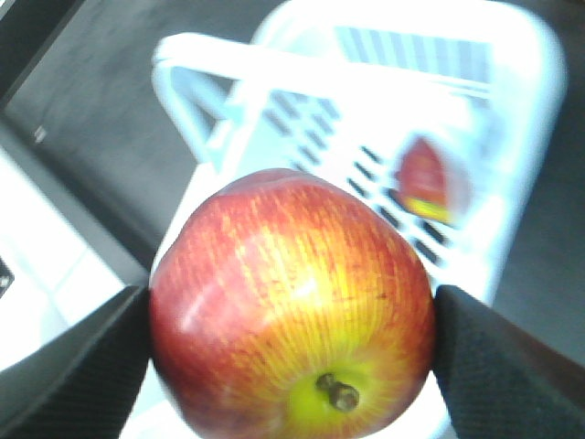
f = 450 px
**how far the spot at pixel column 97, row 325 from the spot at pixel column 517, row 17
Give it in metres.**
0.300 m

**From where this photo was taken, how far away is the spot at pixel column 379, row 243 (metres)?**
0.111 m

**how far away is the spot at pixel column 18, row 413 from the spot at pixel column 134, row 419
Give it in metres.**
0.396 m

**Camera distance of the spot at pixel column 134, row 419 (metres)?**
0.415 m

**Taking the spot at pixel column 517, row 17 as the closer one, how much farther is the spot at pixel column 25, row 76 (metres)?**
0.422 m

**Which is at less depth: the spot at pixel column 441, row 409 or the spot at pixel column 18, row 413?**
the spot at pixel column 18, row 413

